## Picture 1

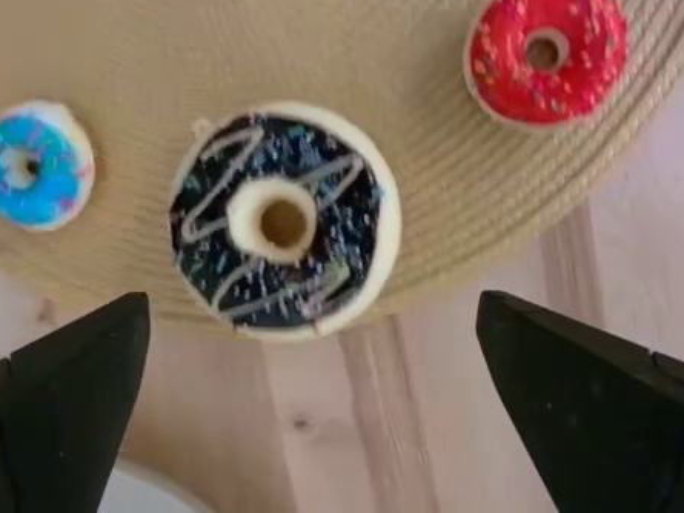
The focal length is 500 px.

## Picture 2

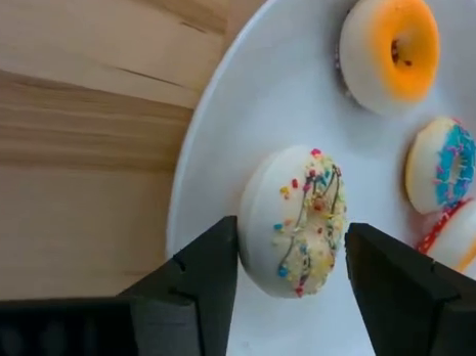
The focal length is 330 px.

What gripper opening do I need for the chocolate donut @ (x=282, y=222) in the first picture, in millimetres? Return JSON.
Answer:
{"value_mm": 77}
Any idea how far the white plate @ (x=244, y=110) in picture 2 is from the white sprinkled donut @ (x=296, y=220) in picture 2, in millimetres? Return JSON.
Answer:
{"value_mm": 38}
